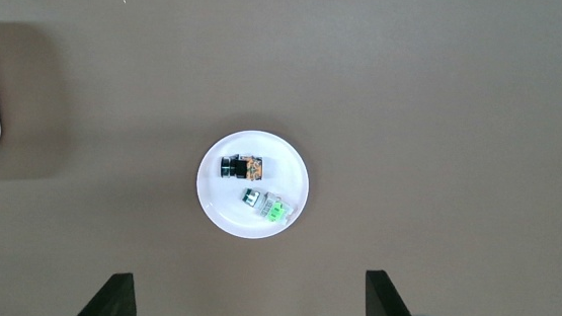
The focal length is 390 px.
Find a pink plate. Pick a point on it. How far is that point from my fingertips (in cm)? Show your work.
Where the fingertips would meet: at (250, 279), depth ~ 16.4 cm
Pink plate: at (218, 207), depth ~ 65.9 cm
Ahead = object depth - fingertip depth = 65.9 - 16.4 = 49.5 cm
Right of the fingertips ~ -8.6 cm
Down from the fingertips ~ 5.9 cm
Total distance = sqrt(ahead**2 + right**2 + down**2) = sqrt(49.5**2 + (-8.6)**2 + 5.9**2) = 50.6 cm
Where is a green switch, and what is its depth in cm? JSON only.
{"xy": [266, 207], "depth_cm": 63.8}
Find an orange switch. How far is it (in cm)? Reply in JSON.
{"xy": [241, 166], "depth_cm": 62.4}
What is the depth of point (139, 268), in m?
0.689
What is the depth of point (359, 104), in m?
0.637
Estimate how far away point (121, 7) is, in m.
0.612
